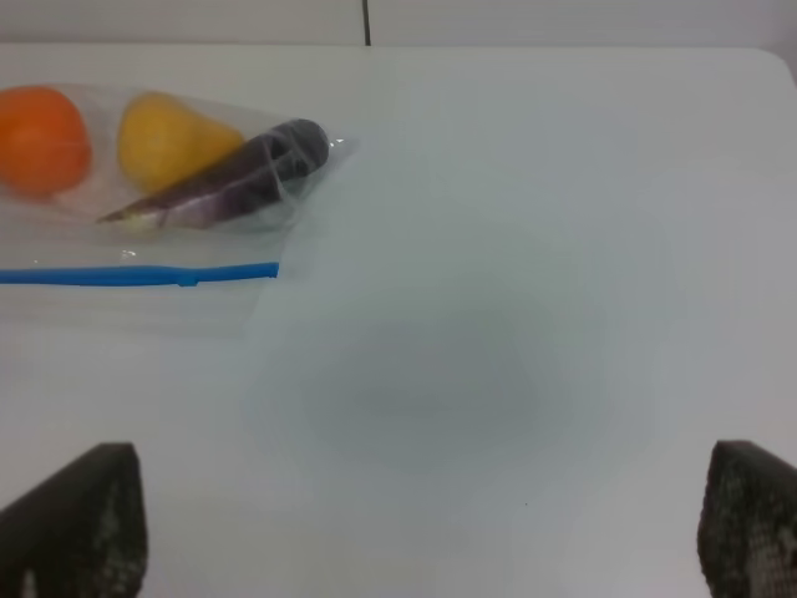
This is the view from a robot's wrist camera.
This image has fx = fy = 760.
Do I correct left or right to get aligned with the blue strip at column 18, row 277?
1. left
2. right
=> 1
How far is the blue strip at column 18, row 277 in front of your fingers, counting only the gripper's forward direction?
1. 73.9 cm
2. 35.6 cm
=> 2
